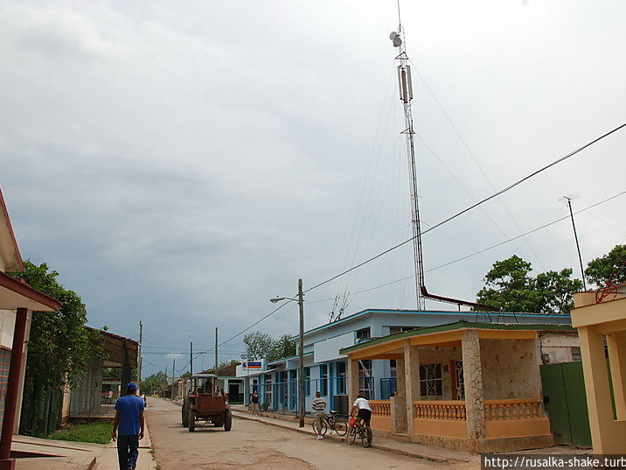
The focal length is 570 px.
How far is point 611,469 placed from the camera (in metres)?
9.97

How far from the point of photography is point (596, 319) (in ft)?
35.2

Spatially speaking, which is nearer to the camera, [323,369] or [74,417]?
[74,417]

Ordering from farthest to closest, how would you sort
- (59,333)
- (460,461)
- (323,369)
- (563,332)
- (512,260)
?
(512,260)
(323,369)
(59,333)
(563,332)
(460,461)

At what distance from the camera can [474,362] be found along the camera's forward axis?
14546mm

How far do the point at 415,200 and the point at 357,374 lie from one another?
743 centimetres

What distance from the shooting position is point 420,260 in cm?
2343

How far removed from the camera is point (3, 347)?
588 inches

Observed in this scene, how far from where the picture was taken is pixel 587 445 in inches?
539

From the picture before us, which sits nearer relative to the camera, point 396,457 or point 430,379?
point 396,457

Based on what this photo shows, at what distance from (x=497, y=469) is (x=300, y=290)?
57.0 ft

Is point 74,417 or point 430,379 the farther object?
point 74,417

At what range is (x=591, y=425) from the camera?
10755mm

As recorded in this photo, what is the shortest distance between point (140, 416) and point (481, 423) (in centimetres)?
845

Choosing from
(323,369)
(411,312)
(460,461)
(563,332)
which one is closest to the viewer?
(460,461)

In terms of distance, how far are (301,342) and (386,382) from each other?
4.34m

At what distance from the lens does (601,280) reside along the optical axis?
34487 millimetres

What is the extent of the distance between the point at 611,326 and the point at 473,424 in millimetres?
4806

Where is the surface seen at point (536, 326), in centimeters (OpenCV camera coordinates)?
(608, 250, 1537)

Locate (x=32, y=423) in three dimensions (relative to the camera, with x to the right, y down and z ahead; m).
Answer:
(-8.90, 5.98, 18.09)

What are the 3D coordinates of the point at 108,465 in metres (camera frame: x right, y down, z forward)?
(-4.55, 5.13, 12.68)

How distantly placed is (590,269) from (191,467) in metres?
30.8

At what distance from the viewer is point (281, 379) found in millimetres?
41800
